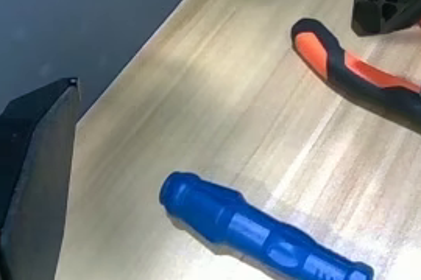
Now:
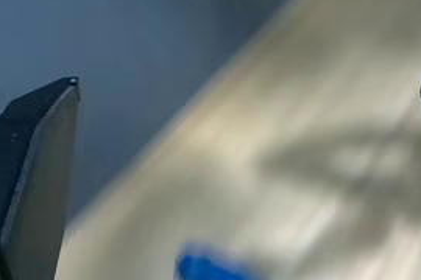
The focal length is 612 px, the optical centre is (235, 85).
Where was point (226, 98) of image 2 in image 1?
[206, 4]
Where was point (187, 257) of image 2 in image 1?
[173, 179]
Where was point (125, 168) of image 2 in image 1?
[100, 88]
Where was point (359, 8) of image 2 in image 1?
out of view
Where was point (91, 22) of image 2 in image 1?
out of view
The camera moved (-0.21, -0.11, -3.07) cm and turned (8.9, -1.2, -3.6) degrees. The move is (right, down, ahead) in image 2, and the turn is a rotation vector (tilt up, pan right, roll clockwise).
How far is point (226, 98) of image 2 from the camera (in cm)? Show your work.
Same point in image 1: (206, 4)
Lens distortion: small
Without the rotation = (206, 4) rotated by (-8.9, 1.2, 3.6) degrees = (221, 98)
Disparity in x = 221 - 226 = -5 px, too small to triangulate
Depth by eye ≈ 36.4 cm
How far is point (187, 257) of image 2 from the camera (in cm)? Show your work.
Same point in image 1: (173, 179)
Lens distortion: small
Without the rotation = (173, 179) rotated by (-8.9, 1.2, 3.6) degrees = (175, 275)
Disparity in y = 275 - 257 = 18 px
Pixels from centre = 275 - 85 = 190 px
Depth = (focal length · move down - pixels from centre · move ahead) / disparity = (612 · (-0.11) - 190 · (-3.07)) / 18 = (-67.32 - (-583.3)) / 18 = 515.98 / 18 = 28.7 cm
